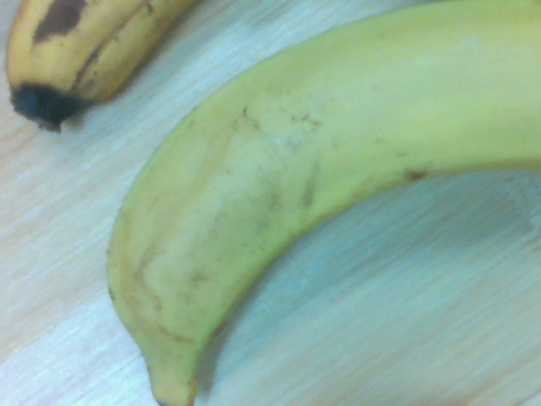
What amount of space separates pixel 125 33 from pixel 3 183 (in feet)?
0.174

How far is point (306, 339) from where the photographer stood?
243 mm

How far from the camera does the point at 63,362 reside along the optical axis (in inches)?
9.81

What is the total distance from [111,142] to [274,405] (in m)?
0.081

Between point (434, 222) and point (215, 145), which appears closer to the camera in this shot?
point (215, 145)

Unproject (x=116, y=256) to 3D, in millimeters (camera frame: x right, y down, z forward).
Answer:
(-36, 12, 224)

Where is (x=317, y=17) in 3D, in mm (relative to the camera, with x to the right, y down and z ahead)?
(13, -50, 249)

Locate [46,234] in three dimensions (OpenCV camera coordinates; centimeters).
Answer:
(-5.8, 0.8, 25.0)

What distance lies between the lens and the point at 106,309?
24.8cm

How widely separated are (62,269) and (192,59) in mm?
65

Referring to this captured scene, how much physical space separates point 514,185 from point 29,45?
5.01 inches

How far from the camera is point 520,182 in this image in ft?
0.794

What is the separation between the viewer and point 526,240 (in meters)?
0.241

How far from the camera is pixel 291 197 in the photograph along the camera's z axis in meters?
0.204

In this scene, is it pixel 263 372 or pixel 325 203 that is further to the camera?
pixel 263 372

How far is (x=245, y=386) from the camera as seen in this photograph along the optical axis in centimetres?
24.4

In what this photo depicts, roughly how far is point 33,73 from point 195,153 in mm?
51

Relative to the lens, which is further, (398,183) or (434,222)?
(434,222)

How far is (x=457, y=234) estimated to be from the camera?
242 millimetres

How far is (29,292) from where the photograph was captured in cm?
24.9

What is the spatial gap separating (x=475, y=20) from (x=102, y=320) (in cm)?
12.4
